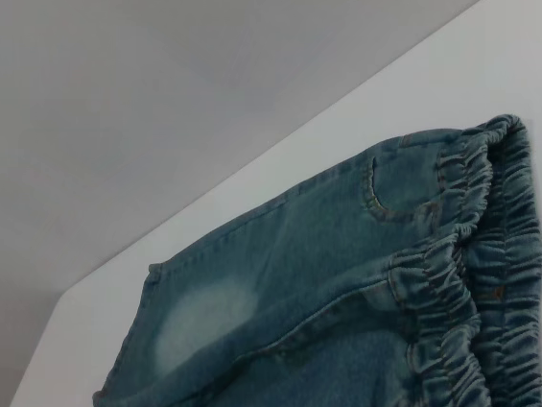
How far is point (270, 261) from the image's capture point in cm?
51.8

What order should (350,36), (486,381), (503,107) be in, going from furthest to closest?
(350,36)
(503,107)
(486,381)

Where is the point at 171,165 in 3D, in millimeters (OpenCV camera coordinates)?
(-124, -47, 723)

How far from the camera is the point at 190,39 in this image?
0.56 meters

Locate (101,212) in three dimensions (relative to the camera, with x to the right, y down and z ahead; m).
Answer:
(-0.239, 0.013, 0.826)

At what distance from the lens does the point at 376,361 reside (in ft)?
1.11

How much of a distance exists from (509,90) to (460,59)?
0.08 meters

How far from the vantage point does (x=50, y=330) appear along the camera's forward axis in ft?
3.27

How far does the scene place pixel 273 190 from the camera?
1.994 feet

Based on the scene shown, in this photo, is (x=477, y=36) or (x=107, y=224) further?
(x=107, y=224)

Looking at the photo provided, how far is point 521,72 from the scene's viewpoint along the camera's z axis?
0.40 m

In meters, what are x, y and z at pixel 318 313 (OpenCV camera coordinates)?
(0.031, 0.072, 0.383)

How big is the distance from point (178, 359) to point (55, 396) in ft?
1.09

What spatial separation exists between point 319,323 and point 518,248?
136mm

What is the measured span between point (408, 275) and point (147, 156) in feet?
1.51

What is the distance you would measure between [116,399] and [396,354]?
1.201 ft

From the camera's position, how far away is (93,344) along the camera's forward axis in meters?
0.79

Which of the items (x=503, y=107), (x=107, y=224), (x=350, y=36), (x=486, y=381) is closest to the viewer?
(x=486, y=381)

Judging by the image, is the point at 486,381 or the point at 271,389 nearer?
the point at 486,381

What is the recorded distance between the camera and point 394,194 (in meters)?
0.42

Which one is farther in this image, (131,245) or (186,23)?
(131,245)

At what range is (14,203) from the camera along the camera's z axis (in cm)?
82.6

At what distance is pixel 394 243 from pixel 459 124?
0.341 feet
